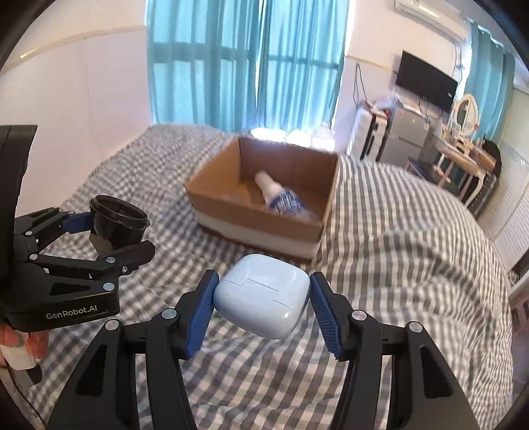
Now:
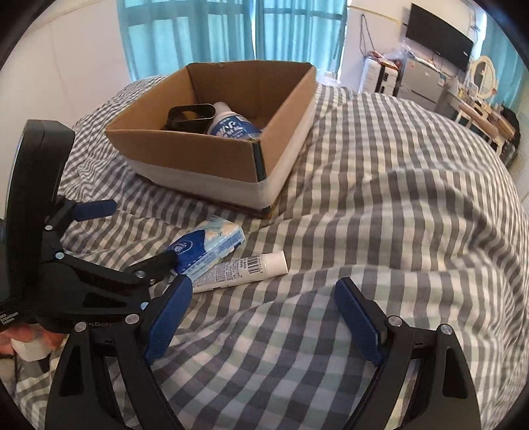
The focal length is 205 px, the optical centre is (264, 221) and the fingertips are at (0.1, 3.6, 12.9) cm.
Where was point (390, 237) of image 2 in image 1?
[385, 272]
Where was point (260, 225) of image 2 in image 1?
[306, 268]
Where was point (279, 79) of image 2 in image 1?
[311, 165]
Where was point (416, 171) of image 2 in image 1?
[399, 233]
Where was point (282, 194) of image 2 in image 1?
[319, 249]
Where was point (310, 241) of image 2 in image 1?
[342, 277]
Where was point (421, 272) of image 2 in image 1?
[402, 288]
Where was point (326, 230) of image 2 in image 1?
[350, 270]
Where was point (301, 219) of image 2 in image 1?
[334, 264]
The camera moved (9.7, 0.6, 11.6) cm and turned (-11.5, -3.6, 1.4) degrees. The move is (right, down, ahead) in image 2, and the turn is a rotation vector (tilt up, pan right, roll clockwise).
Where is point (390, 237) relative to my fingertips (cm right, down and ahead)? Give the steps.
Same point in image 1: (385, 272)
Lens distortion: too large to triangulate
Estimated depth ≈ 13.6 cm
Right of the camera ≈ 9.8 cm
Down from the camera ≈ 1.2 cm
Offset = (right, down, depth) - fingertips = (9.8, 1.2, 13.6) - (0.1, 3.6, 12.9) = (9.7, -2.4, 0.7) cm
Is that point where the fingertips would close? no
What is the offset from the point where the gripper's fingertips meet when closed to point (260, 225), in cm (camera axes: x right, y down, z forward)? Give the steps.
Same point in image 1: (306, 268)
Lens distortion: small
With the camera's turn undone = (306, 268) rotated by (11.5, 3.6, -1.4) degrees = (319, 225)
Disparity in x = 319 - 260 = 59 px
Pixels from centre = 319 - 264 = 55 px
Depth = (focal length × move right - pixels from centre × move ahead) / disparity = (205 × 9.7 - 55 × 11.6) / 59 = (1988.5 - 638) / 59 = 1350.5 / 59 = 22.9 cm
Right of the camera = (x - centre x) × depth / focal length = (260 - 264) × 22.9 / 205 = -0.4 cm
Down from the camera = (y - centre y) × depth / focal length = (225 - 221) × 22.9 / 205 = 0.4 cm
Offset = (right, down, depth) - fingertips = (-0.4, 0.4, 22.9) - (0.1, 3.6, 12.9) = (-0.5, -3.2, 10.0) cm
Is that point where the fingertips would close? no
